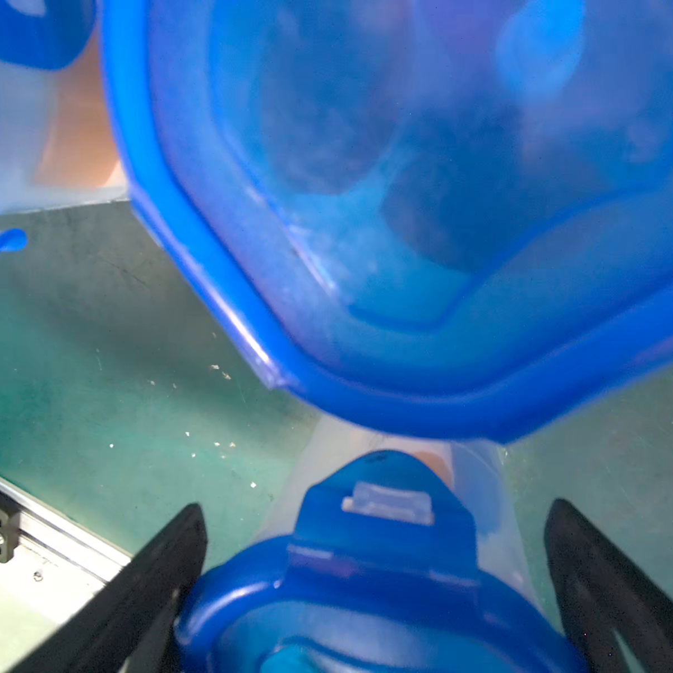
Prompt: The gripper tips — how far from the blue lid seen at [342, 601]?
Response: Approx. 2.7 cm

